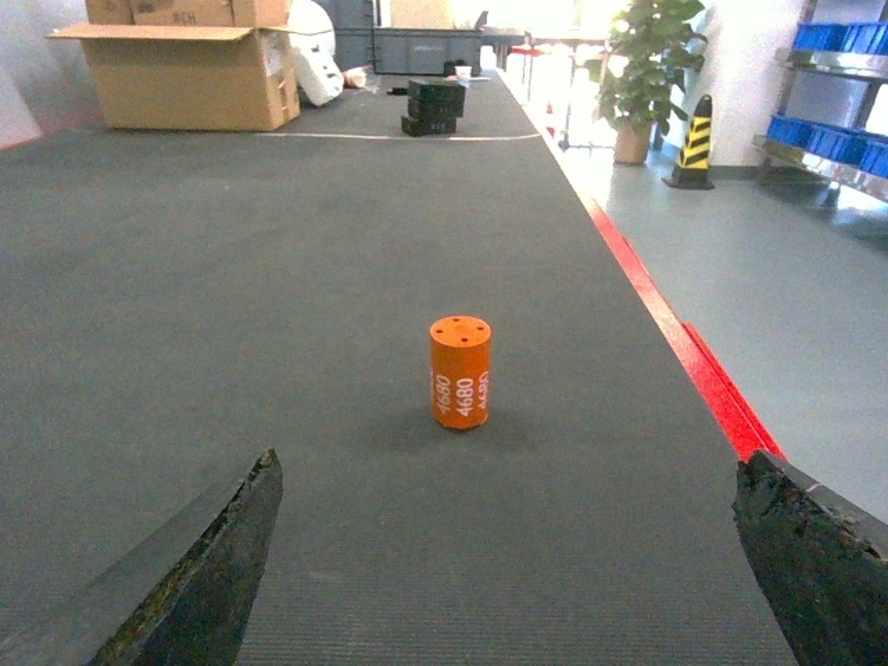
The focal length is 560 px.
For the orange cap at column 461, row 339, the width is 42 millimeters.
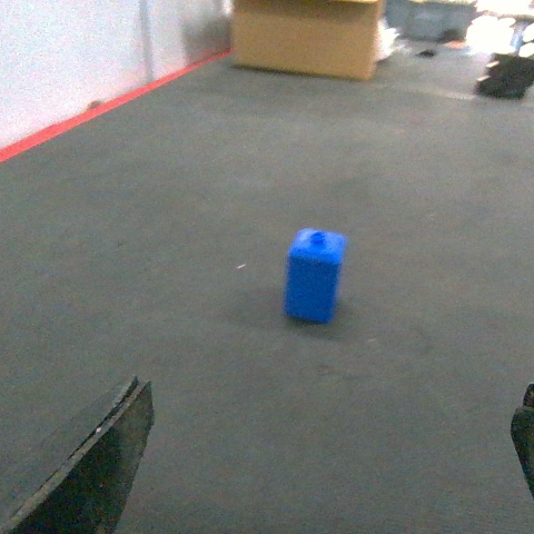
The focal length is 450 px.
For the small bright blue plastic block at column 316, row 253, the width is 46 millimeters.
